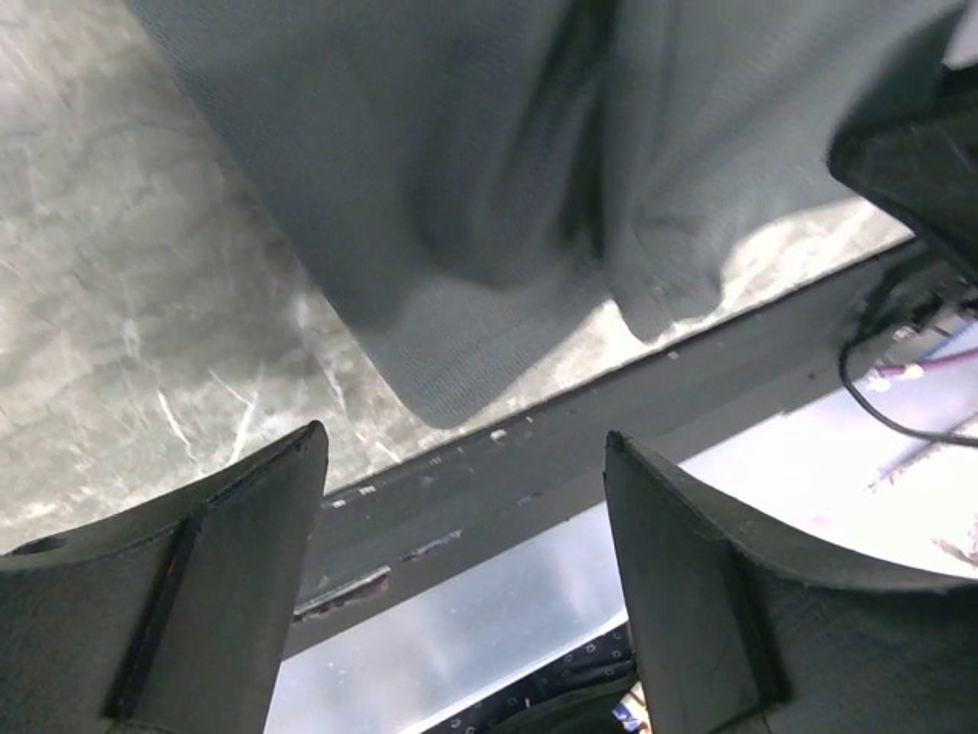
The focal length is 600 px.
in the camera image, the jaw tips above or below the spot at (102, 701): above
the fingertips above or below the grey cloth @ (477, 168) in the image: below
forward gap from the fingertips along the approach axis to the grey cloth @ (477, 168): 3.2 cm
